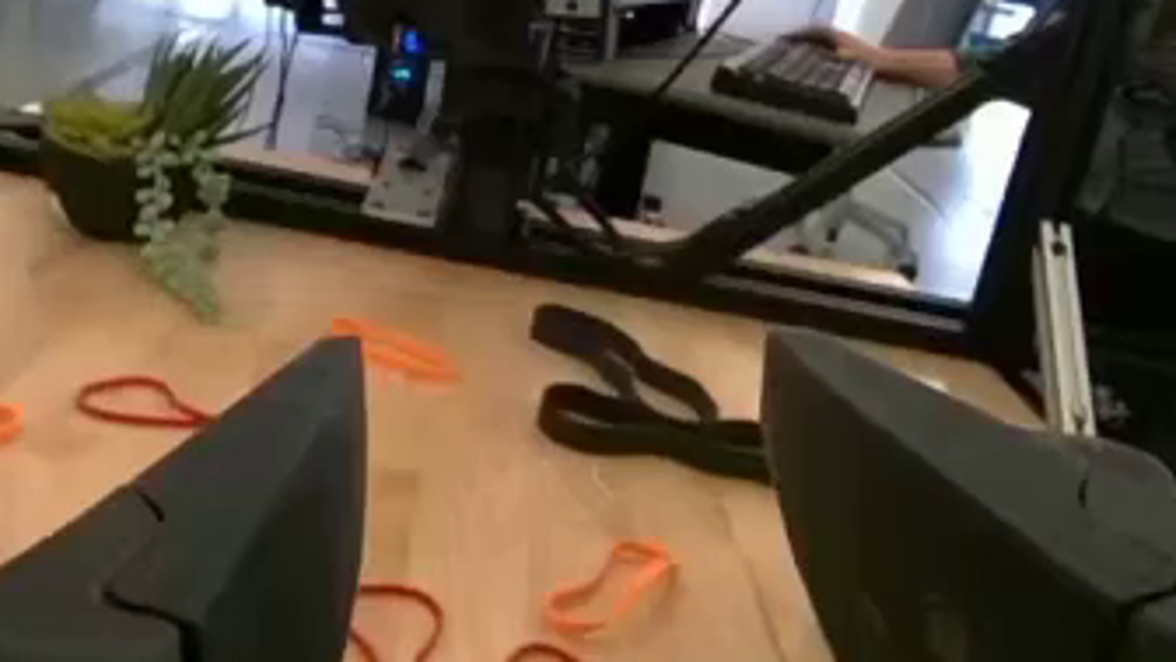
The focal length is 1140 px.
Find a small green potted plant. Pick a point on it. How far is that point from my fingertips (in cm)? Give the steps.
Where the fingertips would meet: at (558, 368), depth ≈ 11.0 cm
Small green potted plant: at (131, 152), depth ≈ 65.9 cm
Forward = object depth − fingertip depth = 65.9 − 11.0 = 54.9 cm
Right of the fingertips ≈ -19.7 cm
Down from the fingertips ≈ -2.9 cm
Distance = √(forward² + right² + down²) = √(54.9² + (-19.7)² + (-2.9)²) = 58.4 cm
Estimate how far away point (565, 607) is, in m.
0.421
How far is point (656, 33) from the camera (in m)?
1.519
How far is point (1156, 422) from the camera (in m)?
0.769
